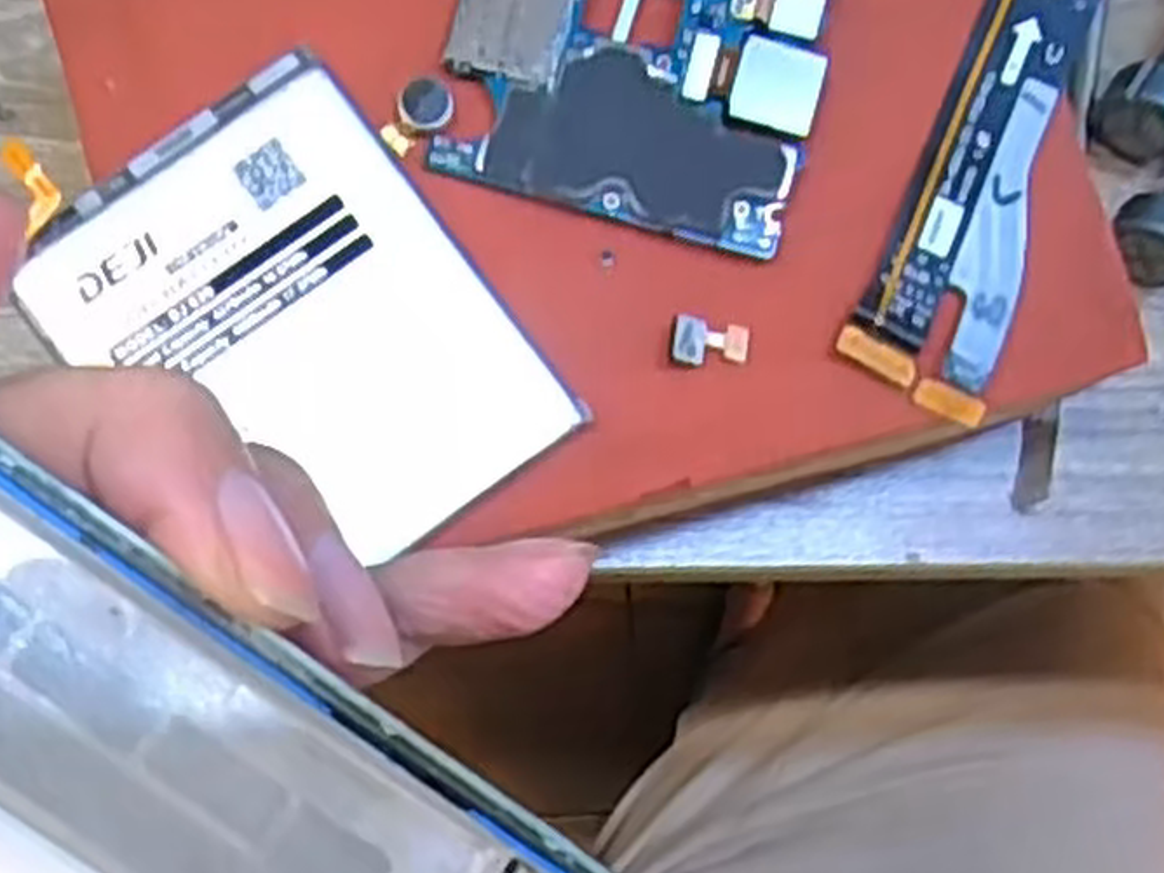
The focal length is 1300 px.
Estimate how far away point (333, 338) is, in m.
0.200
